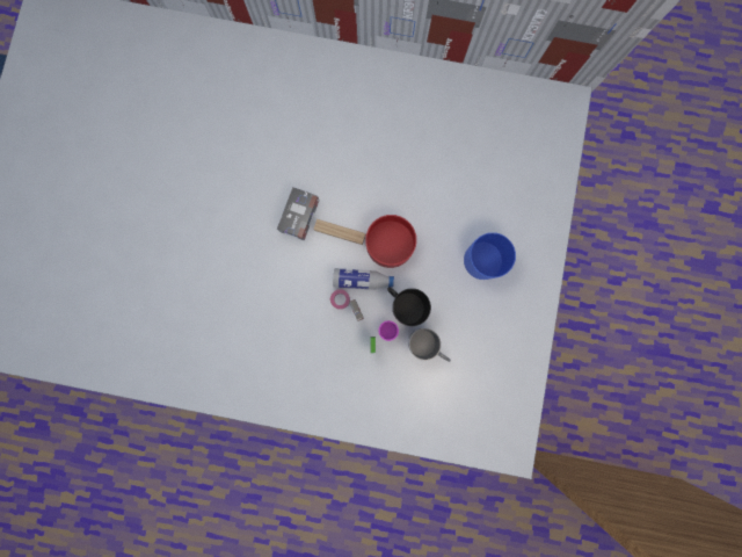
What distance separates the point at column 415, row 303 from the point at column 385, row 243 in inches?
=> 7 inches.
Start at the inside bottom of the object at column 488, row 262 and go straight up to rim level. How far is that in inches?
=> 4 inches.
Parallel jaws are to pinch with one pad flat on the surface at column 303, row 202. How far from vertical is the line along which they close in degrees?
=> 0 deg.
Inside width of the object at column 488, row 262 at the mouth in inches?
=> 4 inches.
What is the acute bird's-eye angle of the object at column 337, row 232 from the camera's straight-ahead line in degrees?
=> 73 deg.
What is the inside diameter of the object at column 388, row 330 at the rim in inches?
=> 2 inches.
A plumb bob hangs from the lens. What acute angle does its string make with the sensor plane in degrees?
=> 85 deg.
